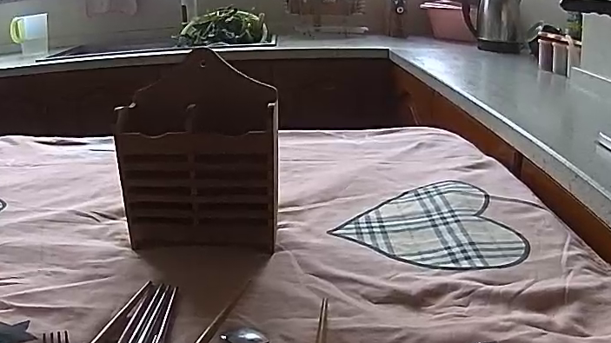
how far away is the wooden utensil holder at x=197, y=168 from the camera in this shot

Approx. 48.5 centimeters.

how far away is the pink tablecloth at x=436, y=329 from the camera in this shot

Approx. 35.1 centimeters.

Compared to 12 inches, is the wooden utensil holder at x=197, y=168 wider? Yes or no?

No.

